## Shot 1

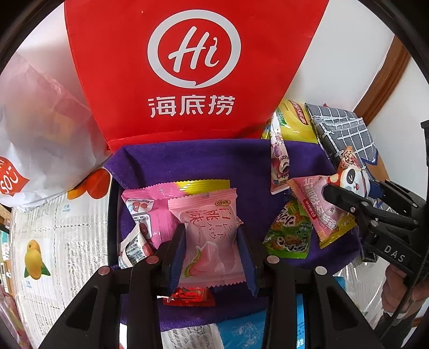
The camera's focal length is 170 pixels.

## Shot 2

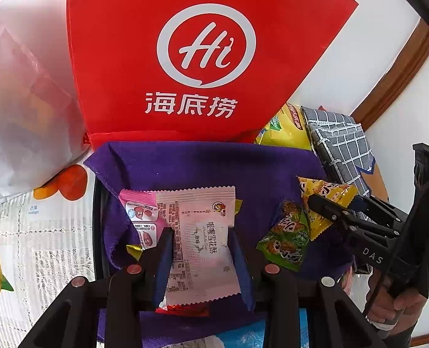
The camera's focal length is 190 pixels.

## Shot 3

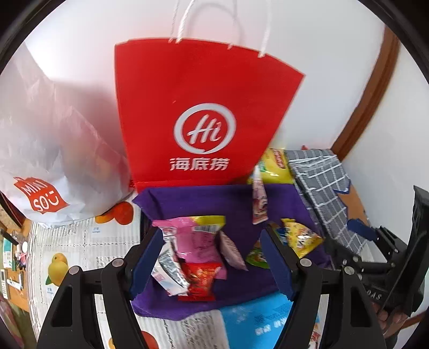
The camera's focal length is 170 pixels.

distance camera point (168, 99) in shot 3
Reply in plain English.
It's roughly 166 millimeters from the lens.

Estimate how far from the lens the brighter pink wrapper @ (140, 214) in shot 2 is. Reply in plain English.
About 137 millimeters.

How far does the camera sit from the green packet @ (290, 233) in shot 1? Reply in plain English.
I'd say 158 millimeters.

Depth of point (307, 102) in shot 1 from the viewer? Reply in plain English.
Close to 325 millimeters.

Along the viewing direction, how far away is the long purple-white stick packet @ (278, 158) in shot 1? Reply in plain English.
211 millimeters or so.

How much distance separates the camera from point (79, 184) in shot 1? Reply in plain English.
About 191 millimeters from the camera.

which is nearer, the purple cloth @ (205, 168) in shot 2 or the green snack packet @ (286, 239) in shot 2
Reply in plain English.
Pretty sure it's the green snack packet.

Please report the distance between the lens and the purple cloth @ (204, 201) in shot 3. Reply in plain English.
It's 315 millimeters away.

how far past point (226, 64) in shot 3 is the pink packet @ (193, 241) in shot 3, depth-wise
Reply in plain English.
About 65 millimeters further away.

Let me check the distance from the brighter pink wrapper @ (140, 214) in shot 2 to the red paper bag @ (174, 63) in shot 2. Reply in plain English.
Close to 127 millimeters.

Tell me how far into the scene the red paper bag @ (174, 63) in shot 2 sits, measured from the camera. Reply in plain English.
That's 138 millimeters.

